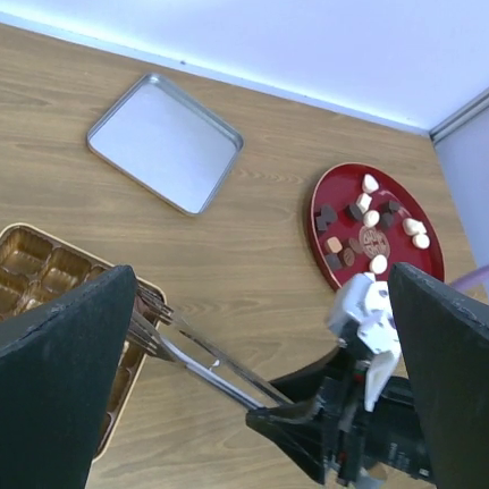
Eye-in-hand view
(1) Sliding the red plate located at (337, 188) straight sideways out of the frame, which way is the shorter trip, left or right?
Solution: right
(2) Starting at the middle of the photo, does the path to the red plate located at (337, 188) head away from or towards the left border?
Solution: away from
